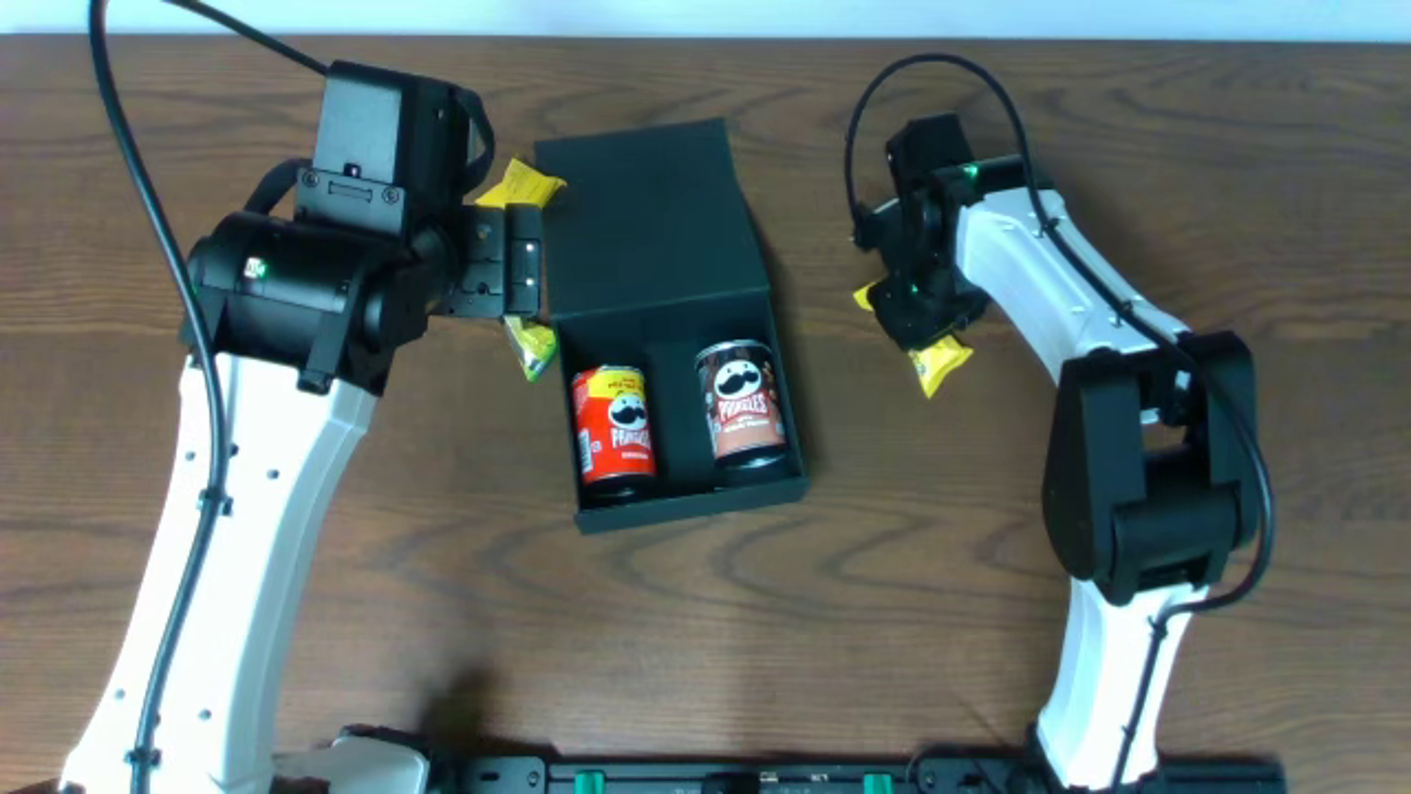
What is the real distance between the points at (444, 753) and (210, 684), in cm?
35.0
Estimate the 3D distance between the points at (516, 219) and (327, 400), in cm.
23.5
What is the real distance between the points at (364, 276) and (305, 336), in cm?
3.3
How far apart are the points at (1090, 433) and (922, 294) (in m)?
0.32
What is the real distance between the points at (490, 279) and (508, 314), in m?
0.03
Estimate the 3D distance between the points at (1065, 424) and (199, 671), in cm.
41.8
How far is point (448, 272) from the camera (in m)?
0.53
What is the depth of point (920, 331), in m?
0.84
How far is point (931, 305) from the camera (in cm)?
81.1
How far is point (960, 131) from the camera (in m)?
0.76
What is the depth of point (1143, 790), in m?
0.67
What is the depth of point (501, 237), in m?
0.58
